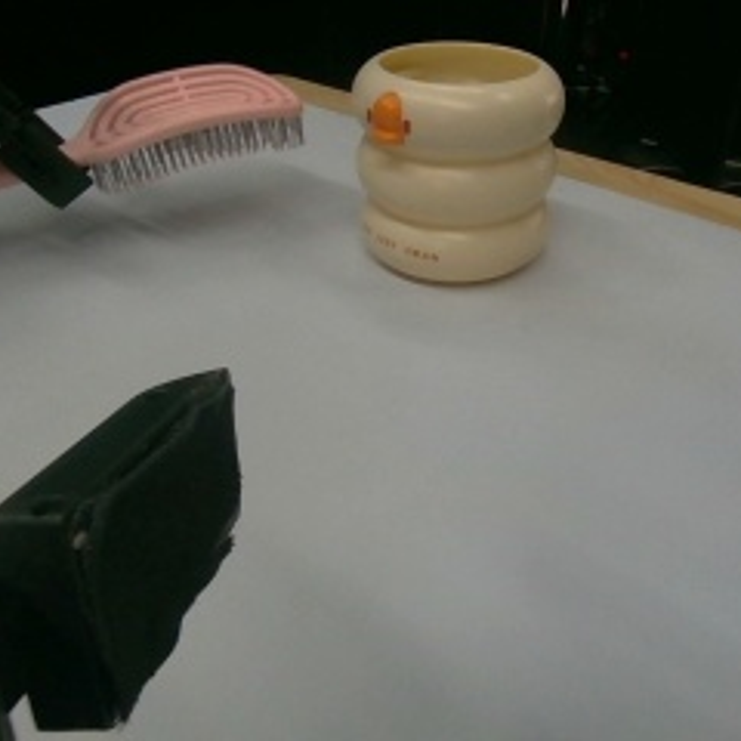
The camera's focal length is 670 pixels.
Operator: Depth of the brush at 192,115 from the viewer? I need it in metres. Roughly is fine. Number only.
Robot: 0.34
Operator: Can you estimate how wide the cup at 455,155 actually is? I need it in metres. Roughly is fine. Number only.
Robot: 0.10
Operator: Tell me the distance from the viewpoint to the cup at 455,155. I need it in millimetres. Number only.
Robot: 298
